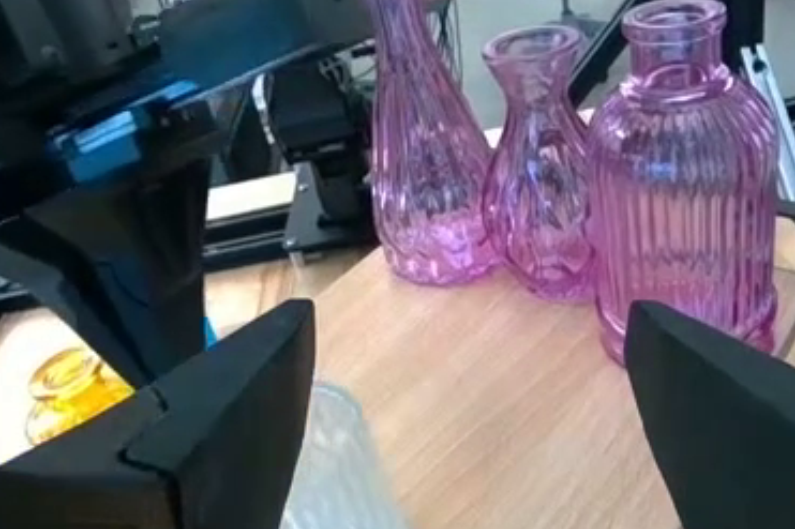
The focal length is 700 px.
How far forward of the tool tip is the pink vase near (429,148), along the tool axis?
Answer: about 210 millimetres
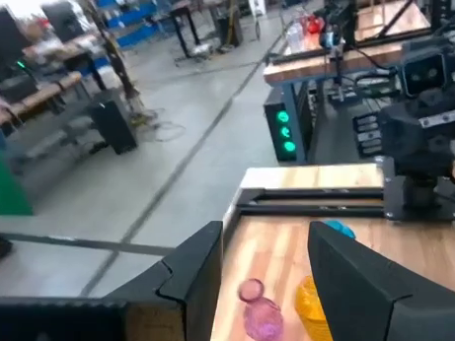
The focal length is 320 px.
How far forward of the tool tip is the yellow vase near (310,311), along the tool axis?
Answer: about 240 millimetres
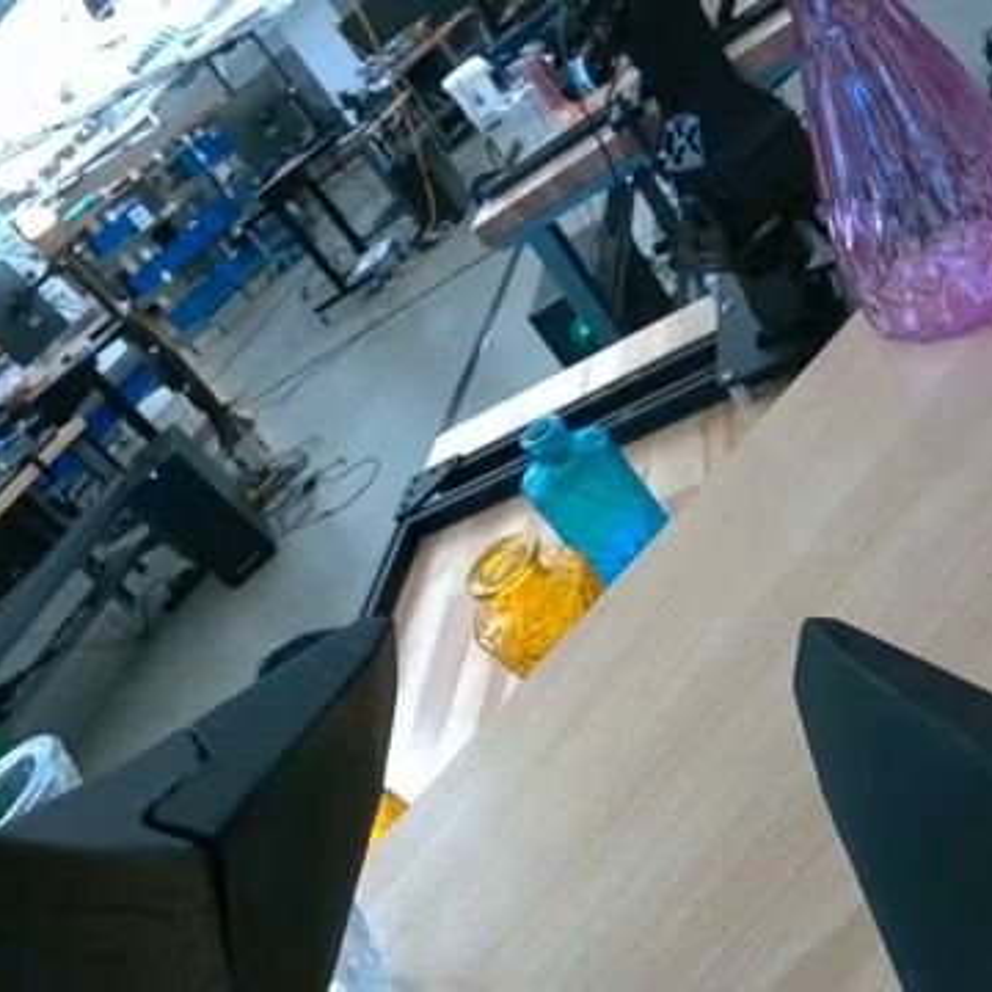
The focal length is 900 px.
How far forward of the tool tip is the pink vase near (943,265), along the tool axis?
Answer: about 198 millimetres
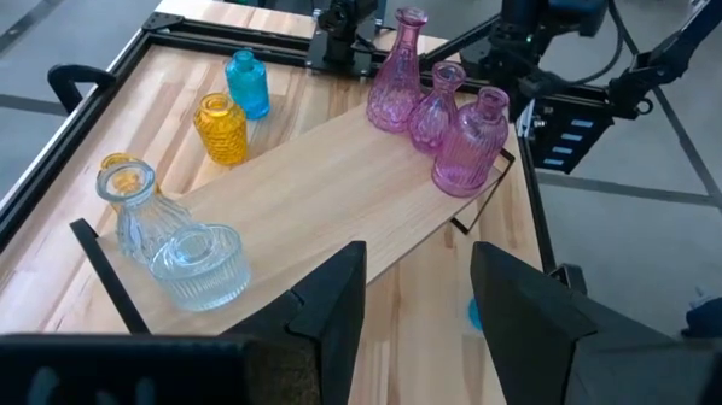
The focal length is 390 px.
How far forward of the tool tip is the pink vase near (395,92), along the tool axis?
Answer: about 389 millimetres
